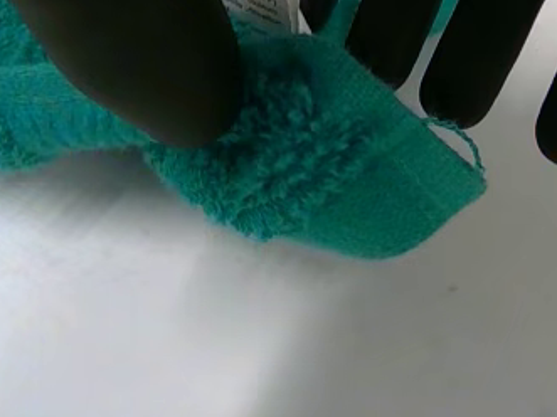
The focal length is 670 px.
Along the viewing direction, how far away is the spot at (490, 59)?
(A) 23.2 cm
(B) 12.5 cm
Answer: B
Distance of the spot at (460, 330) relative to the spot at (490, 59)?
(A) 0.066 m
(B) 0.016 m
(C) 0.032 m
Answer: A
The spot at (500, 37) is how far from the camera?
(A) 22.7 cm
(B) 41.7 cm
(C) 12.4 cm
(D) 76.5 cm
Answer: C
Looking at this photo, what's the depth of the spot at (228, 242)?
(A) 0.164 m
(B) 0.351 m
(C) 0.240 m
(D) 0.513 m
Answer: A
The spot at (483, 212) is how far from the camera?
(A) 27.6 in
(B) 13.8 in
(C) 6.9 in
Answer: C
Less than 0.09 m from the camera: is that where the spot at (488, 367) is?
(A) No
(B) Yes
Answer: A
